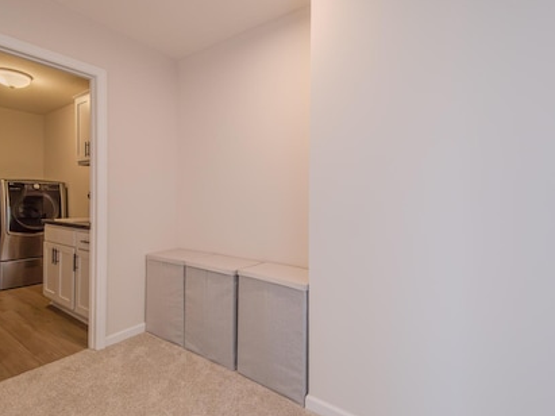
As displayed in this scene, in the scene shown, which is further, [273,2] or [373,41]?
[273,2]

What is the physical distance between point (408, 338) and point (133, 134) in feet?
7.86

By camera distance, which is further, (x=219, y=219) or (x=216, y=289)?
(x=219, y=219)

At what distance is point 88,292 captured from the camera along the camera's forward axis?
8.53 ft

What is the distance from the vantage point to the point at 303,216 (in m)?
2.21

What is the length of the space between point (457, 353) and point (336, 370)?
23.5 inches

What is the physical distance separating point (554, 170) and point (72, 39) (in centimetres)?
285

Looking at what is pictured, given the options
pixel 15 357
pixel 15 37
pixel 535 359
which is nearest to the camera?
pixel 535 359

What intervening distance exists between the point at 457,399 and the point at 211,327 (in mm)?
1488

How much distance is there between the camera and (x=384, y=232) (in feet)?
5.05

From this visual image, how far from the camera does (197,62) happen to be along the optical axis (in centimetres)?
274

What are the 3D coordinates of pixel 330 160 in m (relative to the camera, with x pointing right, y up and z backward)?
(0.27, 0.26, -1.69)

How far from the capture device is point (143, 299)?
2.64 m

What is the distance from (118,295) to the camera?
7.98 feet

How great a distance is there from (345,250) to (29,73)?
12.0 feet

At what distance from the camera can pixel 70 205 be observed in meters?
4.44

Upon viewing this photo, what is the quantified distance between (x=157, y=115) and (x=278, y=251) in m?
1.64

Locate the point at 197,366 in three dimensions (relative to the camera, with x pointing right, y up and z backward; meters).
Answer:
(-0.56, -1.09, -2.15)

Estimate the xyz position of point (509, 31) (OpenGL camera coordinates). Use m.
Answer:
(0.89, 0.69, -1.25)

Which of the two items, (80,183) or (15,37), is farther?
(80,183)

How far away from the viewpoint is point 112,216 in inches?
93.5

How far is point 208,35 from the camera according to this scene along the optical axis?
8.16 feet

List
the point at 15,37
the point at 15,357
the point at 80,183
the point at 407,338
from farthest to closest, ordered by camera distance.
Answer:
the point at 80,183, the point at 15,357, the point at 15,37, the point at 407,338
